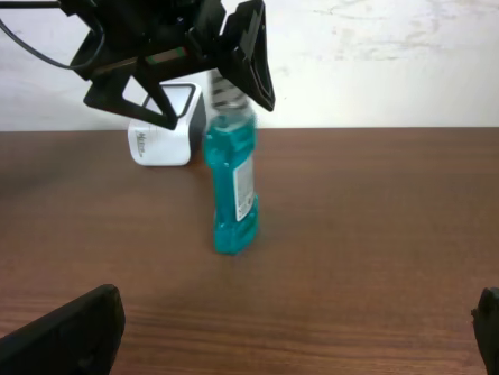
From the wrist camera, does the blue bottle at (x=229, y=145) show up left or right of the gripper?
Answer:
Going by the photo, left.
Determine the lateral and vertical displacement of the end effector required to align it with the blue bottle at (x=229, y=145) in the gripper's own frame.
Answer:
You'd move 58mm left and 35mm down.
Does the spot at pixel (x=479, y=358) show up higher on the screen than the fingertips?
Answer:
No.
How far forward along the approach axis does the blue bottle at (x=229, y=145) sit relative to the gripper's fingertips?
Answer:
Close to 213mm.
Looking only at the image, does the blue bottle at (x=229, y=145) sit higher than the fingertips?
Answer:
Yes.
